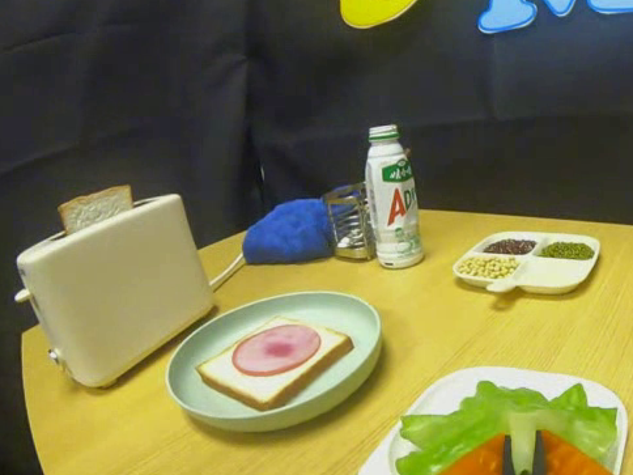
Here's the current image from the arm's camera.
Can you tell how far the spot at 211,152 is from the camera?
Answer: Roughly 1.256 m.
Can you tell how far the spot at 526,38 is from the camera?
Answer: Roughly 0.578 m.
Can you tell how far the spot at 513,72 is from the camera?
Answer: Roughly 0.613 m.
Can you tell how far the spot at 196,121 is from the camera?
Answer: Roughly 1.218 m.
